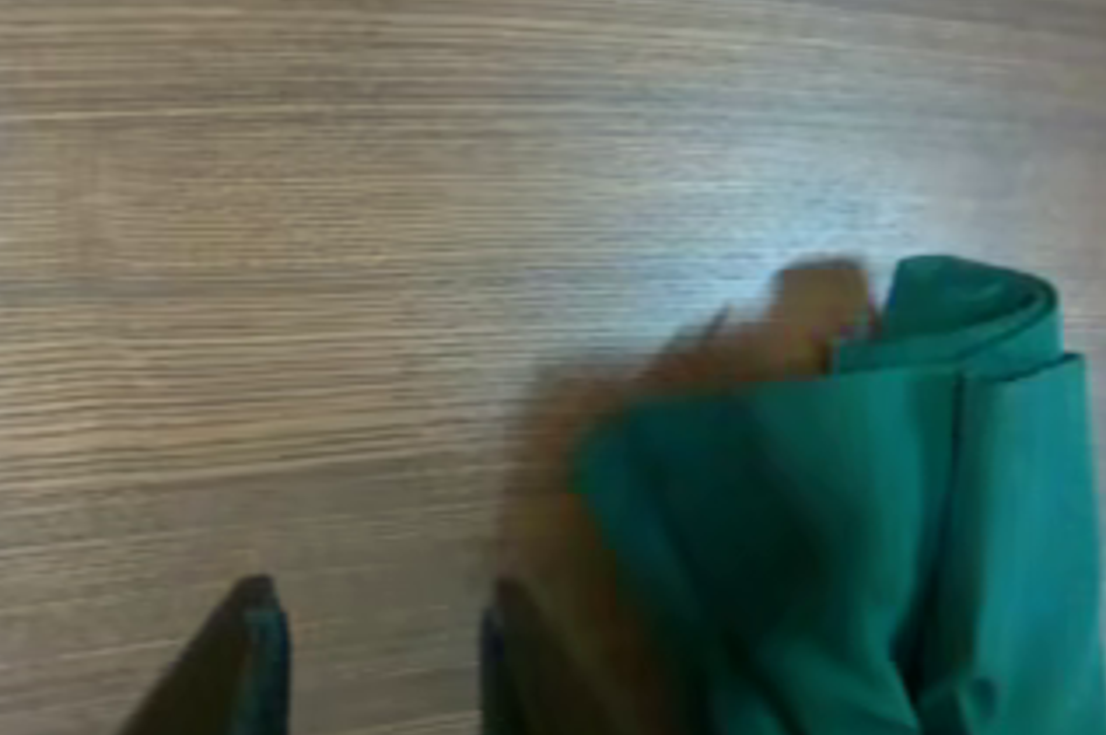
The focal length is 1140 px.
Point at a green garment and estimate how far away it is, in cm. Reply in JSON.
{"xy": [848, 512], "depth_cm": 33.5}
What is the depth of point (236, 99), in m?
0.341
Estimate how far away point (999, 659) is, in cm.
33.3
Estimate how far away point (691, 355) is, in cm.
38.6
